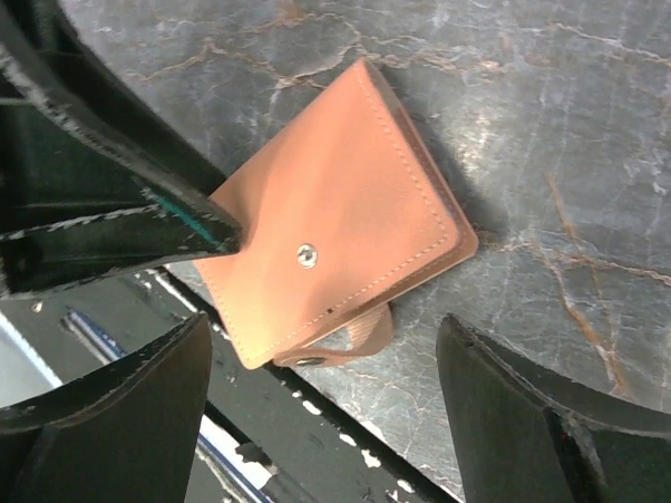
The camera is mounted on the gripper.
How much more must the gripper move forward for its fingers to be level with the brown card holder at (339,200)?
Approximately 4.0 cm
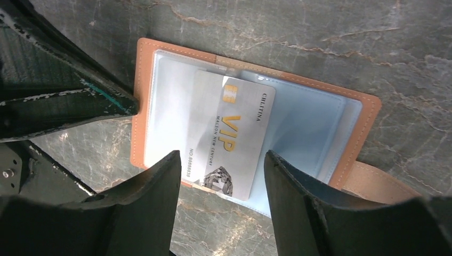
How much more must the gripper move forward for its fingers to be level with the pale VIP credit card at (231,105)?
Approximately 2.9 cm
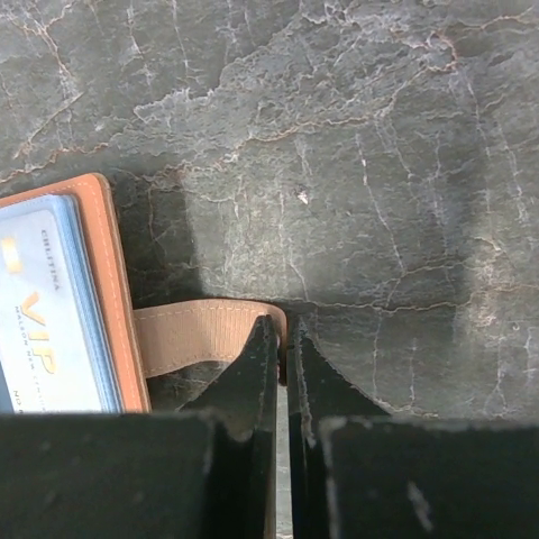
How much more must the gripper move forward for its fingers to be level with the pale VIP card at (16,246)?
Approximately 1.8 cm
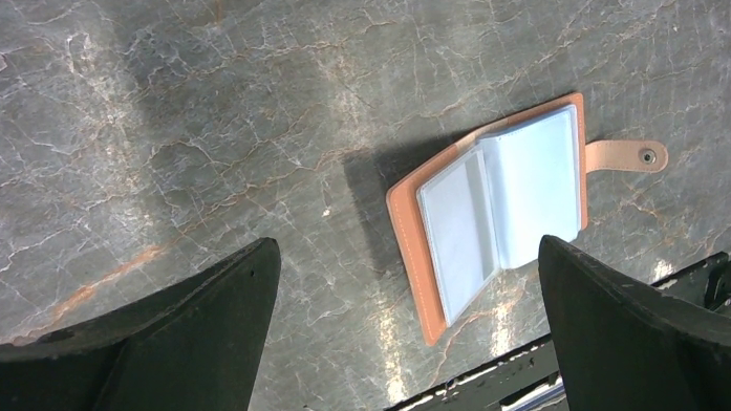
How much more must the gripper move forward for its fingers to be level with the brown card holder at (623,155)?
Approximately 12.9 cm
